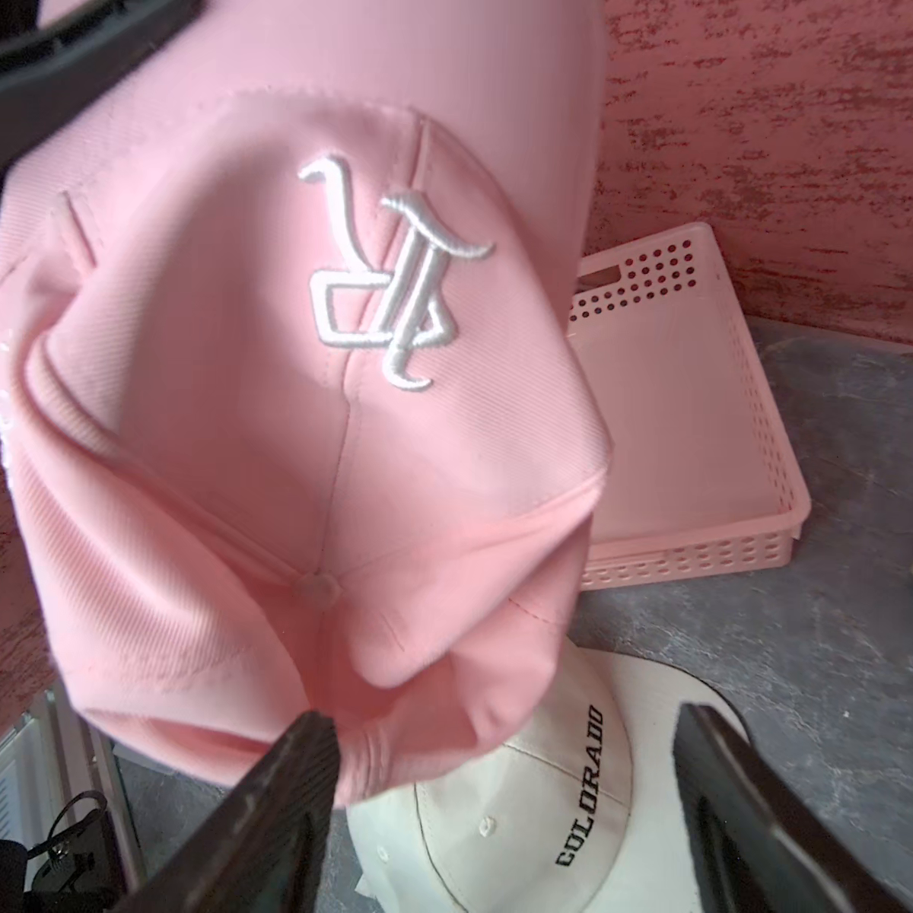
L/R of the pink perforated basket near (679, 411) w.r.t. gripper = Right.
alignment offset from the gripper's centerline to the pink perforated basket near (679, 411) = Right 16.9 cm, down 10.3 cm.
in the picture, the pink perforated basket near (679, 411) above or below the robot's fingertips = Above.
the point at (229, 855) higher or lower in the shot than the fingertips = Lower.
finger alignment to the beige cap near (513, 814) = Right 0.6 cm, down 18.8 cm.
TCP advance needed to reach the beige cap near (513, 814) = 9.5 cm.
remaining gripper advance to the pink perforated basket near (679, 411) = 39.2 cm.
